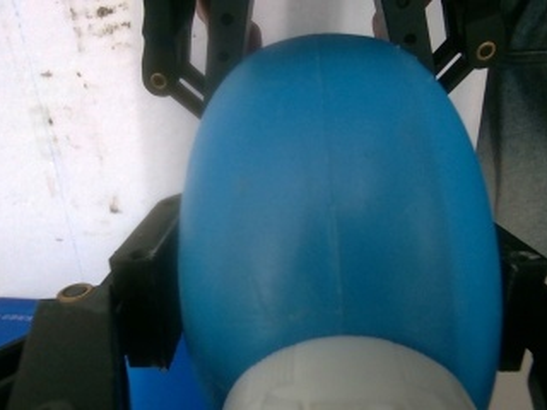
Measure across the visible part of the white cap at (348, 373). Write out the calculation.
True size ≈ 3.0 cm
Opposite edges: (245, 373), (450, 373)
Apparent size = 450 - 245 = 205 px
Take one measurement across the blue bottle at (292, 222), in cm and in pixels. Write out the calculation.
True size ≈ 5.8 cm
Opposite edges: (180, 222), (493, 222)
Apparent size = 493 - 180 = 313 px
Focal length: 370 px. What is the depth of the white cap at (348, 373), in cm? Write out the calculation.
Distance = focal length × true size / apparent size = 370 × 3.0 / 205 = 5.4 cm
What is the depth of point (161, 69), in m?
0.088
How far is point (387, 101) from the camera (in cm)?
6.7
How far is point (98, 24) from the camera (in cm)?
23.8
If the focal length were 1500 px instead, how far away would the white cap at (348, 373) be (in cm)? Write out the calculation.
Distance = focal length × true size / apparent size = 1500 × 3.0 / 205 = 22.0 cm
